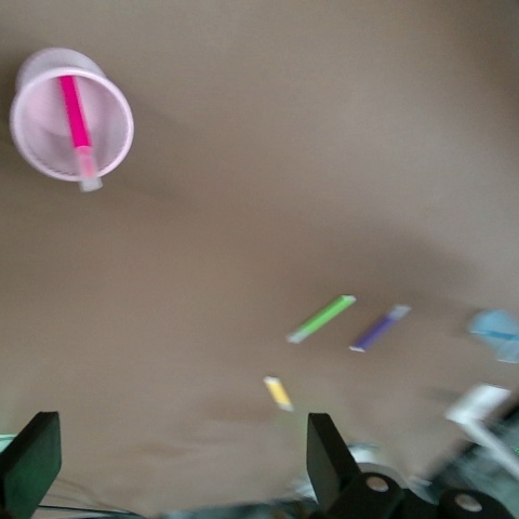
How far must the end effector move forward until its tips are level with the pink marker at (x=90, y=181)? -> Roughly 20.0 cm.
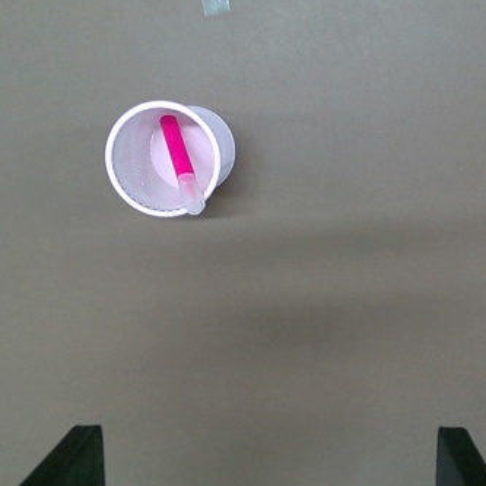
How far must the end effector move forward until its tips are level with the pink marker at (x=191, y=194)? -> Roughly 27.6 cm.
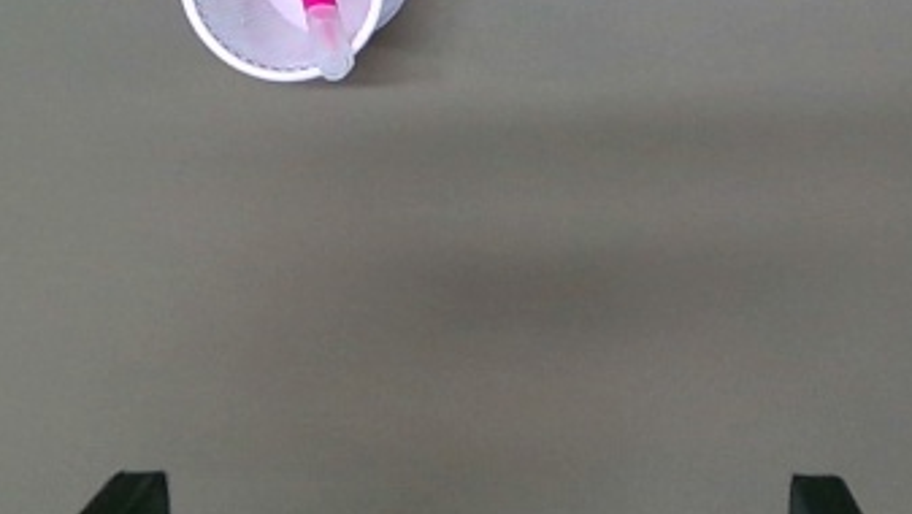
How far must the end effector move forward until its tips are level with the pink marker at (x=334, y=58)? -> Roughly 28.7 cm.
